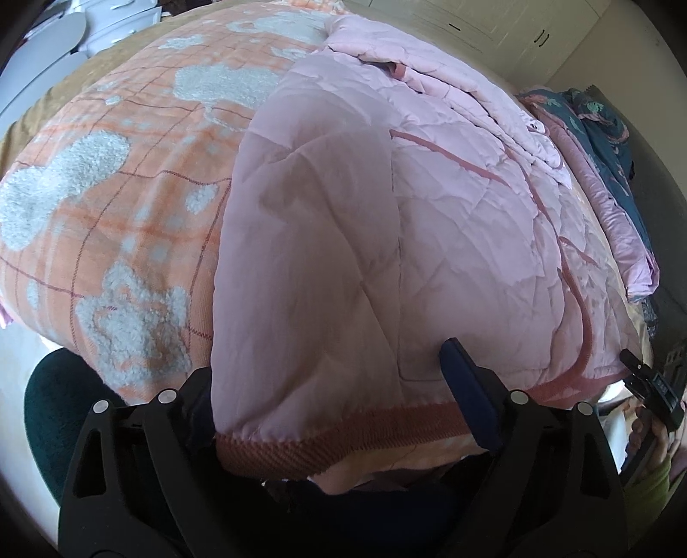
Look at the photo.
- Quick one: depth of the fabric at (415, 307)? (in cm) A rough figure will do.
- 12cm
- Could you estimate how far the darker ribbed hem at (343, 433) is from the camera? (in cm) A rough figure will do.
- 8cm
- Let me know the depth of the pink quilted jacket at (386, 223). (in cm) A rough figure will do.
- 12cm
